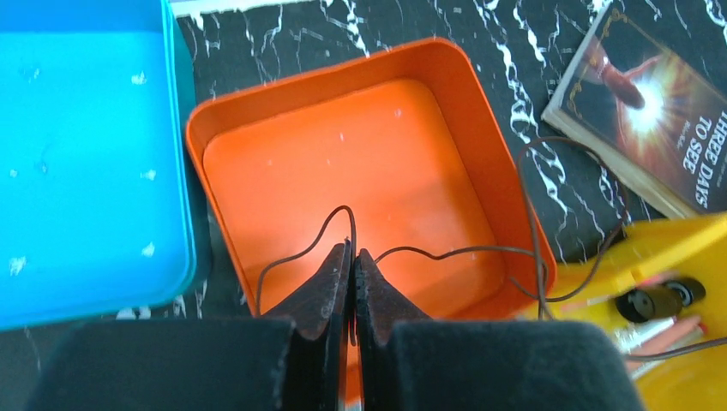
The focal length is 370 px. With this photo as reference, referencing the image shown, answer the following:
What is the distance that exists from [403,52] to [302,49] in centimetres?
8.6

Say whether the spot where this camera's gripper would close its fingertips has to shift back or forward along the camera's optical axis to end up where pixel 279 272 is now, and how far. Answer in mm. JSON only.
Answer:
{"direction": "forward", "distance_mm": 102}

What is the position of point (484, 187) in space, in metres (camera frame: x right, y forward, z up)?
(0.095, 0.275, 0.016)

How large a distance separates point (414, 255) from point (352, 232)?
0.163 ft

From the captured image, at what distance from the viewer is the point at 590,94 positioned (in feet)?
1.04

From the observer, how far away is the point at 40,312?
0.22 meters

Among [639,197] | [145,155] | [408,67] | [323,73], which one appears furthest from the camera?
[639,197]

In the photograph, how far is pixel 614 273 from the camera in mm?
230

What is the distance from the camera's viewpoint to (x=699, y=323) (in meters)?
0.31

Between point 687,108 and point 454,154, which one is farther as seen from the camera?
point 687,108

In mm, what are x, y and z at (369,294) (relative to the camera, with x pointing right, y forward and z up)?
(3, 95, -22)

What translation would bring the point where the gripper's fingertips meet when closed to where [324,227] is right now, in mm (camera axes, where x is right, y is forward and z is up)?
(-20, 112, 5)

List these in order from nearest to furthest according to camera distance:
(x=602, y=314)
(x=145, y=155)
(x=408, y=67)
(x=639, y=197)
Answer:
(x=145, y=155), (x=408, y=67), (x=602, y=314), (x=639, y=197)

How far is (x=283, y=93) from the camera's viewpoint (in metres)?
0.23

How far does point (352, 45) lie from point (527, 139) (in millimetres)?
165

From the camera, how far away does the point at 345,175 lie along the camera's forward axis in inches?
10.70

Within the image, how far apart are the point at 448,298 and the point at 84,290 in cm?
24.1

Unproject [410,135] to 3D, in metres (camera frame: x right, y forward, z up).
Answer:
(0.041, 0.287, 0.057)

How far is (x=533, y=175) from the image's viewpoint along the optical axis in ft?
1.02

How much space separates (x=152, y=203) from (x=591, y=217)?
0.34 m

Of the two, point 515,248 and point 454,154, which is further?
point 454,154

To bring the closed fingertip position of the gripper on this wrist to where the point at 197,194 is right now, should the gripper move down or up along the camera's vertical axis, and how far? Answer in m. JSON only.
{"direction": "up", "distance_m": 0.026}

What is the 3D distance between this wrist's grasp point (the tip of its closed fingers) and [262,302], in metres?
0.12

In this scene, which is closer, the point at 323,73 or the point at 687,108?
the point at 323,73

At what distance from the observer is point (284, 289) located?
25.1 cm

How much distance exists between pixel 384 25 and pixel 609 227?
25.7cm

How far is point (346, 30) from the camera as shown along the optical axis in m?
0.29
